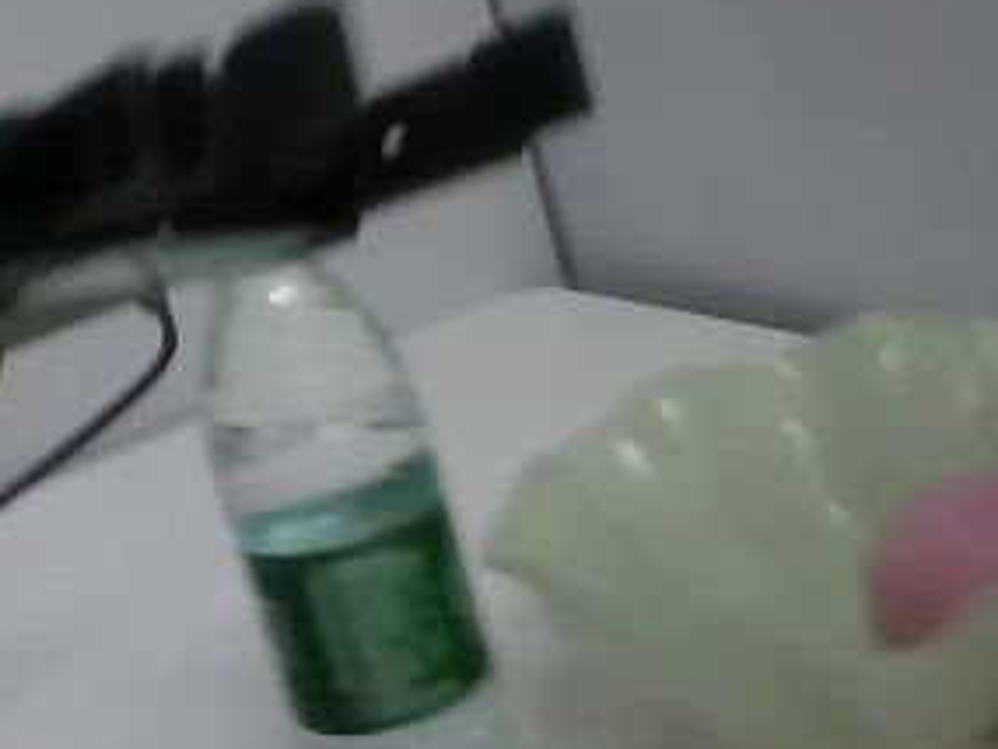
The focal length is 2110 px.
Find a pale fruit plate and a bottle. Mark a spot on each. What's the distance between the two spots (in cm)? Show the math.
Pale fruit plate: pixel (894, 544), depth ≈ 54.3 cm
Bottle: pixel (320, 442), depth ≈ 55.3 cm
Gap across the image ≈ 14.8 cm
Depth gap = 55.3 - 54.3 = 1.0 cm
Straight-line distance = sqrt(gap across the image^2 + depth gap^2) = sqrt(14.8^2 + 1.0^2) = 14.8 cm
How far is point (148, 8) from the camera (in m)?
0.965
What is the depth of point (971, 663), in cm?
49.1
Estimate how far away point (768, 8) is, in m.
0.828
